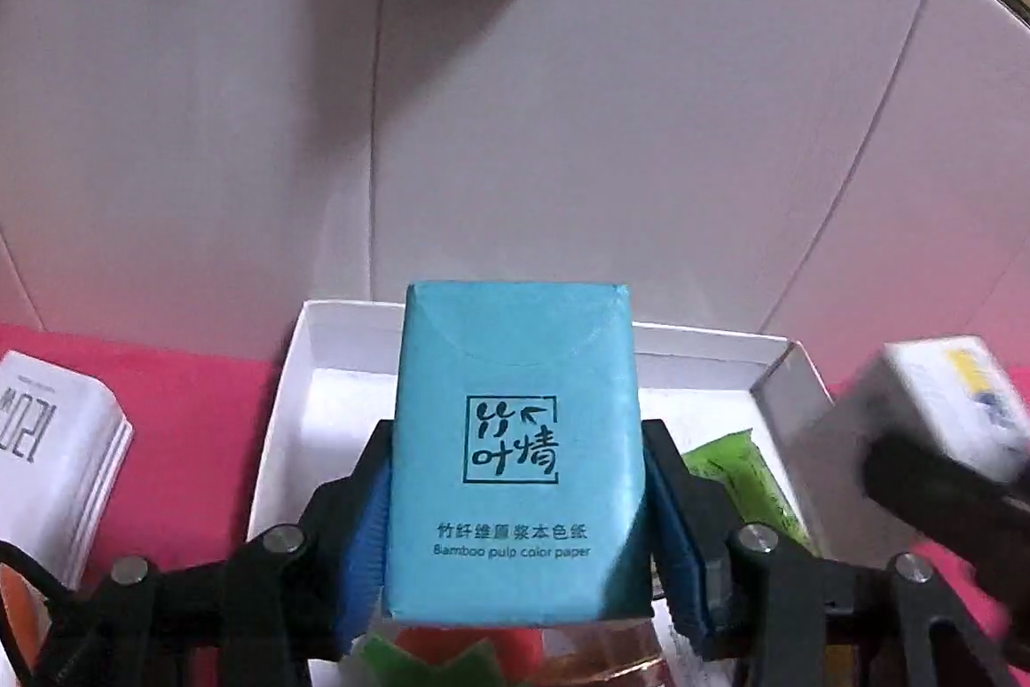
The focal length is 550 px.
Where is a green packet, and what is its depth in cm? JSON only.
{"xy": [730, 460], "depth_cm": 21.6}
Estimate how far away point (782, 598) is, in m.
0.06
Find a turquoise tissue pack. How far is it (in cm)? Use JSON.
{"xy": [518, 452], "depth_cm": 10.0}
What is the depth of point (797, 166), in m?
0.20
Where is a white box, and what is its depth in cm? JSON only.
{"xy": [942, 391], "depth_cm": 11.6}
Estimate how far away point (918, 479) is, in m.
0.10
